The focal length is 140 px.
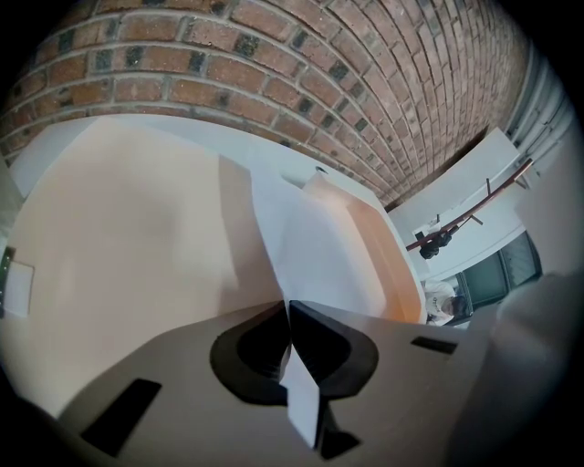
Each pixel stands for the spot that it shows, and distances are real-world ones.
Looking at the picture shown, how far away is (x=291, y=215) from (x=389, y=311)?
27.4 centimetres

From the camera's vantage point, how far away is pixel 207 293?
99mm

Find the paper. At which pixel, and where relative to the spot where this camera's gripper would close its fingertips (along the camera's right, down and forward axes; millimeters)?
(314, 242), offset (29, -41, 94)

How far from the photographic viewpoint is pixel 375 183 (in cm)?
67.3

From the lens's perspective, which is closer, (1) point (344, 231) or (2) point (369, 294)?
(2) point (369, 294)

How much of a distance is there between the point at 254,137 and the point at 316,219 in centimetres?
23.6

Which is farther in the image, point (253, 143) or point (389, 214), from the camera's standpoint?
point (389, 214)

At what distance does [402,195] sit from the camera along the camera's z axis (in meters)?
0.953

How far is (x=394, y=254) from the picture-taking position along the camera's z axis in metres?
0.252

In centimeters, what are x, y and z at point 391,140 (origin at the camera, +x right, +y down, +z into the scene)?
(39.9, -36.7, 40.8)

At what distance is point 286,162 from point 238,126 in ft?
0.470

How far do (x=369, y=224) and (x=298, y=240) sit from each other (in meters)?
0.208

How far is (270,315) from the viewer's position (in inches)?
3.19

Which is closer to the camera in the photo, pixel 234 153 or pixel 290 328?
pixel 290 328

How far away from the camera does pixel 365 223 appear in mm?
303

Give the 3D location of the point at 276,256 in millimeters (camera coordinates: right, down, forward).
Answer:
(-16, 26, 158)

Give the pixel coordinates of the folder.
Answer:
[128,236]

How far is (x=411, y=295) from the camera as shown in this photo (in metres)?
0.213

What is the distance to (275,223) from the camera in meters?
0.179
